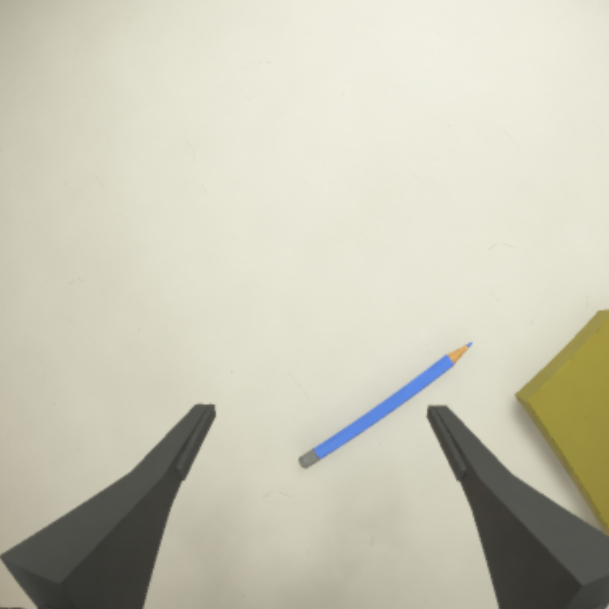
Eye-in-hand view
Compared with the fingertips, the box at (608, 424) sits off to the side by 19.2 centimetres to the right.
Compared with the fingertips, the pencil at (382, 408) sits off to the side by 3.7 centimetres to the right.
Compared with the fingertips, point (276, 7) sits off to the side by 4.0 centimetres to the left.
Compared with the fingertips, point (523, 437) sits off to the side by 13.8 centimetres to the right.
